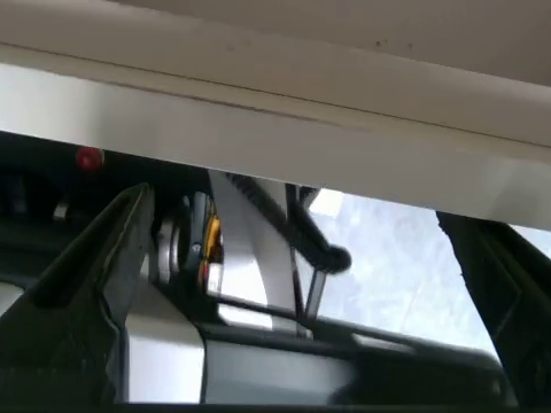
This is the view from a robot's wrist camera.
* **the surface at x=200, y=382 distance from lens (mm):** 256
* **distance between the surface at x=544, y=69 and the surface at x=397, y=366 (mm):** 220
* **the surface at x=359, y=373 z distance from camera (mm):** 254
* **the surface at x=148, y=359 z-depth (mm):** 250
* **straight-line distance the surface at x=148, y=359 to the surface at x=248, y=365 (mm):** 67
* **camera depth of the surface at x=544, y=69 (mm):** 245
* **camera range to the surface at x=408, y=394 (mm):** 254
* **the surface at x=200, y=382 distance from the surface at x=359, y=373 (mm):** 109
